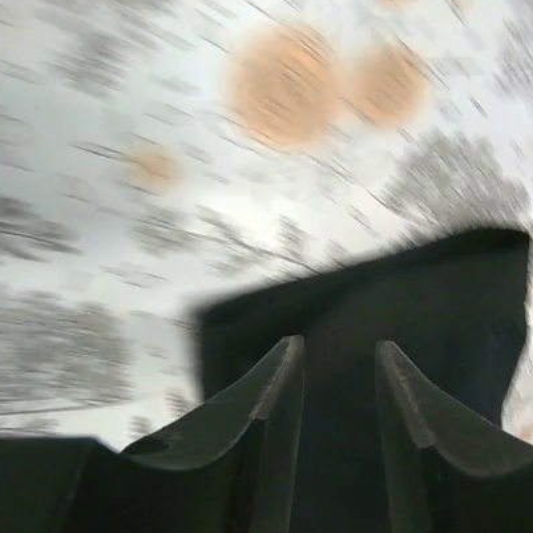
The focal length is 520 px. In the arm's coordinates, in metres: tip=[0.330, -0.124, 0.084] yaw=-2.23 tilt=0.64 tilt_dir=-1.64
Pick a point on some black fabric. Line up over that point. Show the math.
Black fabric: at (447, 299)
Where the gripper would land: (246, 258)
Offset right in the image ≈ 0.099 m
Offset up in the image ≈ -0.046 m
Image right, in the arm's axes = (cos(yaw), sin(yaw)) = (cos(-2.23), sin(-2.23)) = (-0.612, -0.790)
Image up, in the arm's axes = (-sin(yaw), cos(yaw)) = (0.790, -0.612)
Move = offset right × image right + offset up × image up = 0.099 × (-0.612, -0.790) + (-0.046) × (0.790, -0.612) = (-0.097, -0.050) m
Target = tip + move = (0.330, -0.124) + (-0.097, -0.050) = (0.233, -0.174) m
Length of the move = √((-0.097)² + (-0.050)²) = 0.109 m
Already lined up (within 0.02 m)? 0.109 ≥ 0.02, so no
